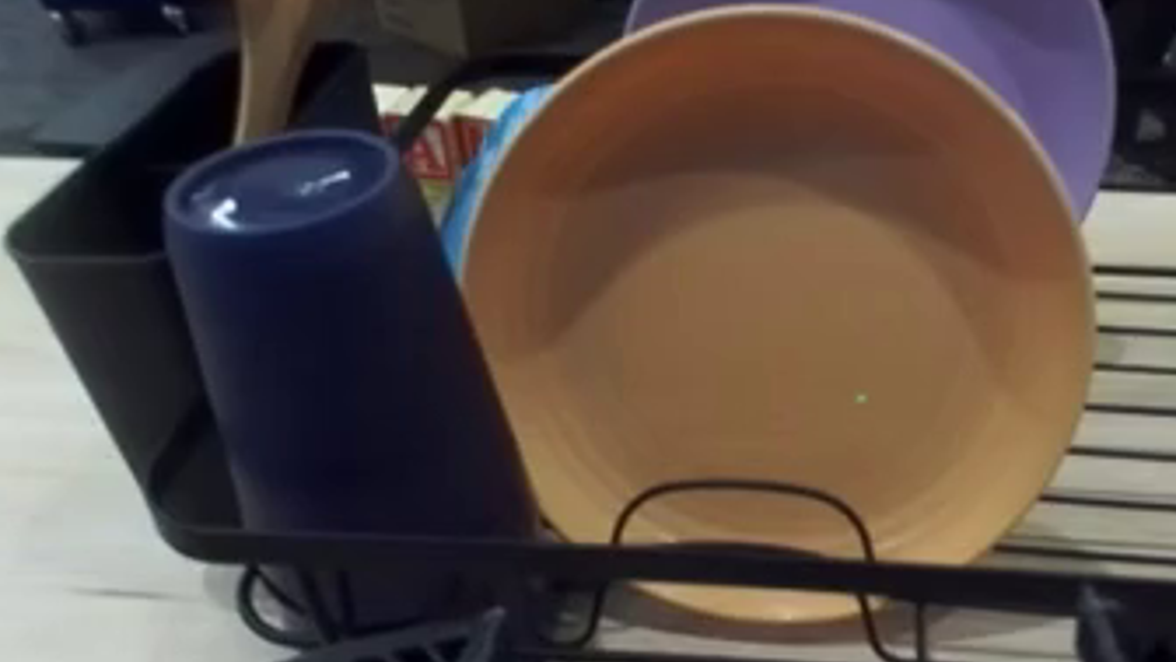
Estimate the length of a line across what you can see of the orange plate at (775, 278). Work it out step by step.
Actual size: about 13.4 cm
Opposite edges: (768, 479), (797, 7)
Size in the image = sqrt((797 - 768)^2 + (479 - 7)^2) = 473 px
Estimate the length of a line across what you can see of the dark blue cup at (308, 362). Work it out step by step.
Actual size: about 6.0 cm
Opposite edges: (209, 391), (468, 316)
Size in the image = sqrt((468 - 209)^2 + (391 - 316)^2) = 270 px
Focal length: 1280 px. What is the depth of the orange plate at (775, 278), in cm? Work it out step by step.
Distance = focal length * actual size / size in the image = 1280 * 13.4 / 473 = 36.3 cm
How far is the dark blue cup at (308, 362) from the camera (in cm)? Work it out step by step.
Distance = focal length * actual size / size in the image = 1280 * 6.0 / 270 = 28.4 cm
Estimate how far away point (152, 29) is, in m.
3.32
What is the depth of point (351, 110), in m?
0.44
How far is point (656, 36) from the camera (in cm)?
32.1
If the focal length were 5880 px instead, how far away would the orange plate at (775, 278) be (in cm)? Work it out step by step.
Distance = focal length * actual size / size in the image = 5880 * 13.4 / 473 = 166.6 cm
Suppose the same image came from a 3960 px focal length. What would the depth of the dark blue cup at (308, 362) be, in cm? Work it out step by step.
Distance = focal length * actual size / size in the image = 3960 * 6.0 / 270 = 88.0 cm
